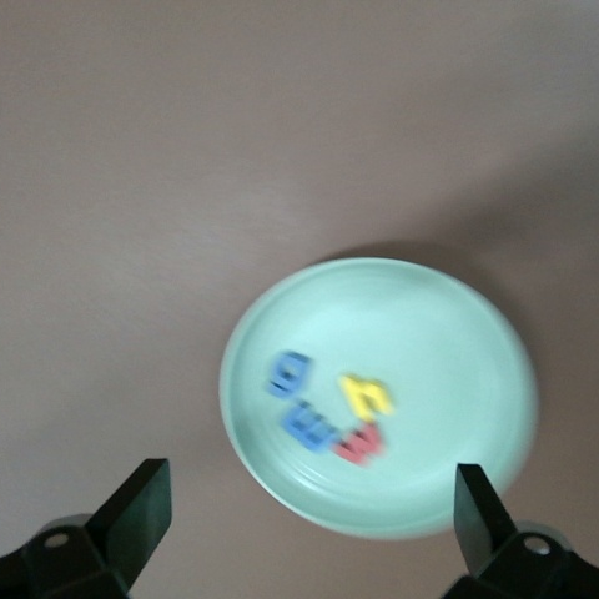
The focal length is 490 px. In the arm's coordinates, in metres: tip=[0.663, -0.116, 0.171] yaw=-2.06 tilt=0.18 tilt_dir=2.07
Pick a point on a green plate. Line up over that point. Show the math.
Green plate: pixel (436, 392)
Where the gripper would land: (353, 338)
Gap right in the image ≈ 0.056 m
Gap up in the image ≈ -0.038 m
Image right, in the arm's axes = (cos(yaw), sin(yaw)) = (cos(-2.06), sin(-2.06)) = (-0.470, -0.883)
Image up, in the arm's axes = (-sin(yaw), cos(yaw)) = (0.883, -0.470)
Move = gap right · image right + gap up · image up = 0.056 · (-0.470, -0.883) + (-0.038) · (0.883, -0.470) = (-0.060, -0.032) m
Target = tip + move = (0.663, -0.116) + (-0.060, -0.032) = (0.603, -0.148) m
Distance to move = √((-0.060)² + (-0.032)²) = 0.068 m
Lined up before moving (within 0.02 m)? 0.068 ≥ 0.02, so no
